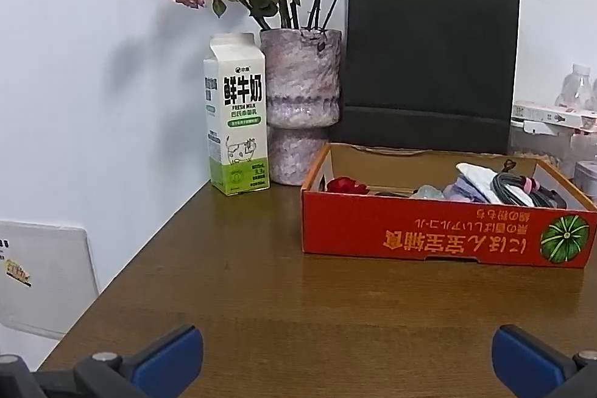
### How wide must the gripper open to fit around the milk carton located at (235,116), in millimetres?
89 mm

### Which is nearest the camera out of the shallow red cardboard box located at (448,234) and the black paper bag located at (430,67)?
The shallow red cardboard box

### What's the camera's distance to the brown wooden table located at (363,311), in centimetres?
39.3 cm

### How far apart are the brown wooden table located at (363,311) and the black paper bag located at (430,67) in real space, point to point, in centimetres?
40.0 cm

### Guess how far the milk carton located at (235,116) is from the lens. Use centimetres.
62.1 cm

